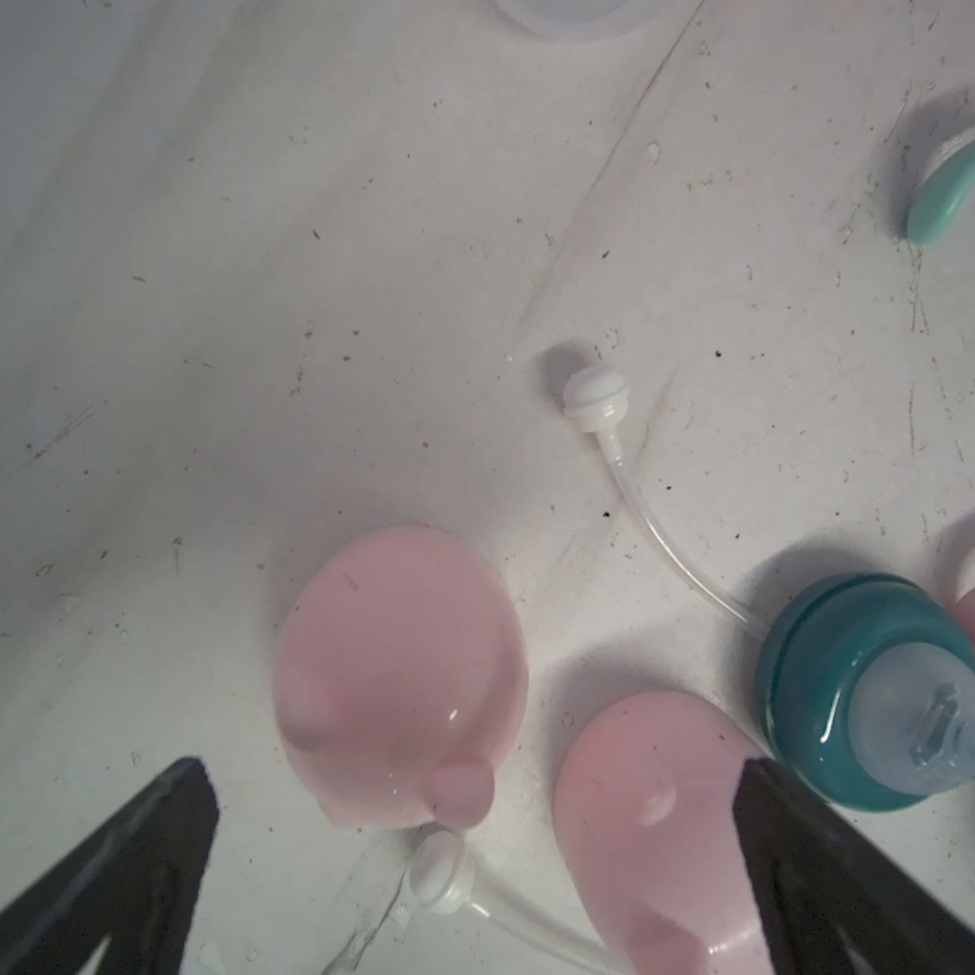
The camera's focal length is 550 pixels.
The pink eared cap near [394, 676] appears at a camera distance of 119 millimeters.
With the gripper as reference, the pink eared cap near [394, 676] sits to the left.
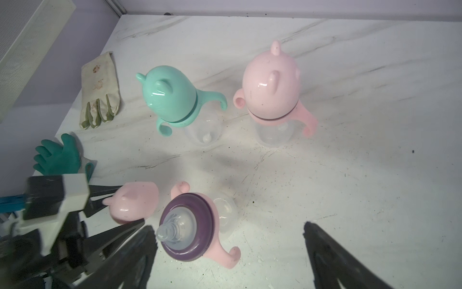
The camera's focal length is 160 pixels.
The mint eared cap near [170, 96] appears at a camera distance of 206 millimeters.
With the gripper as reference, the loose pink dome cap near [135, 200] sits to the left.
